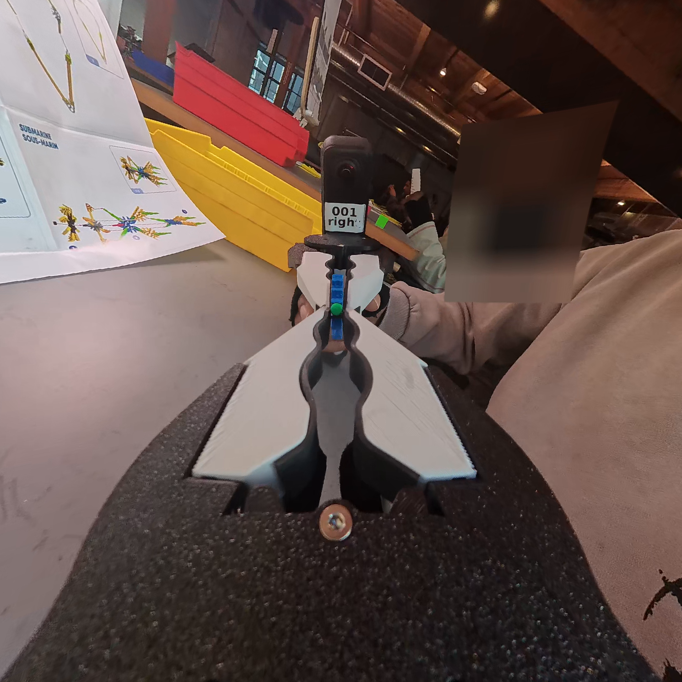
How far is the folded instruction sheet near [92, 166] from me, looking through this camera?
Estimated at 0.304 meters.
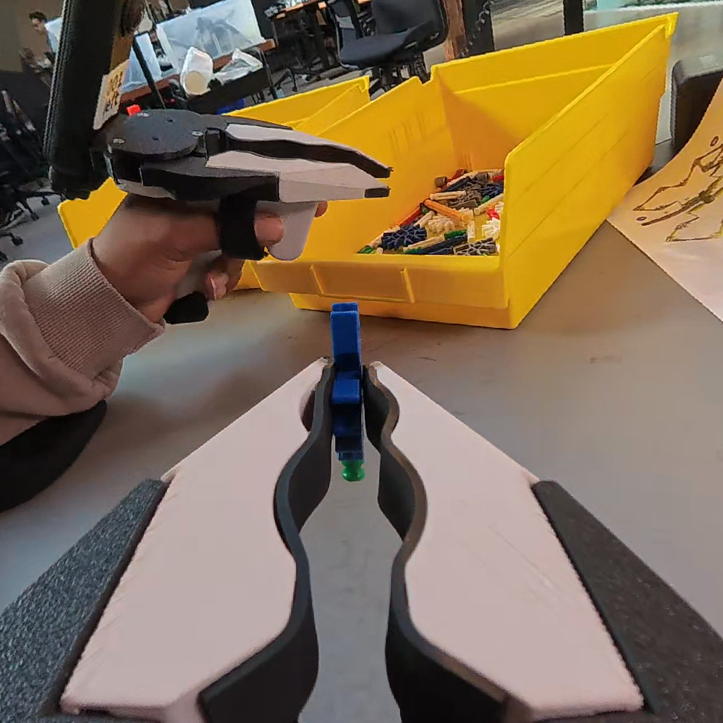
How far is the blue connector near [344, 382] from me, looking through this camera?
Estimated at 0.134 meters.
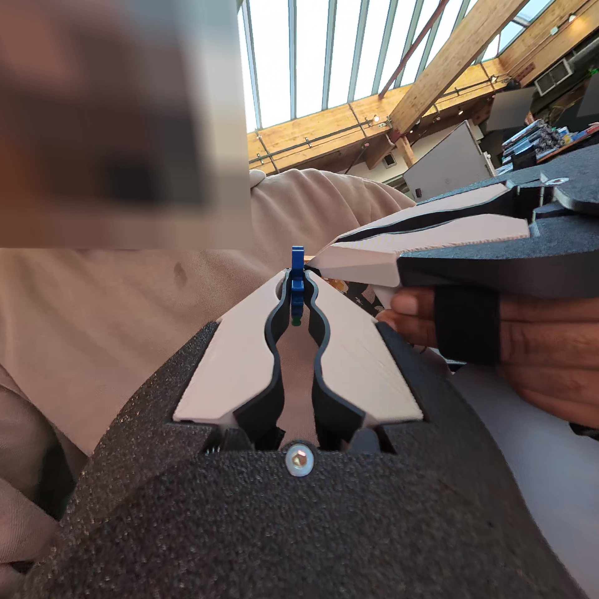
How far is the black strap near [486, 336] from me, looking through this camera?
Estimated at 0.096 meters.
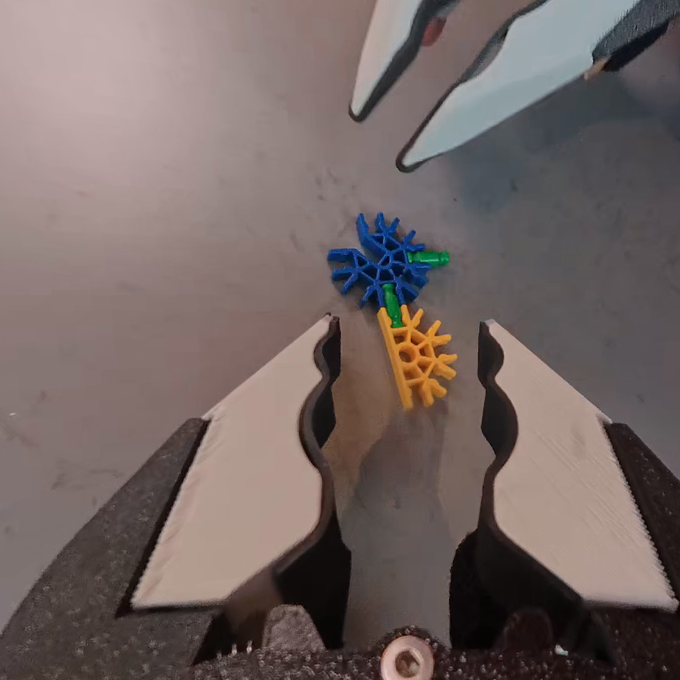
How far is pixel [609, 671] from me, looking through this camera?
Estimated at 0.044 meters.
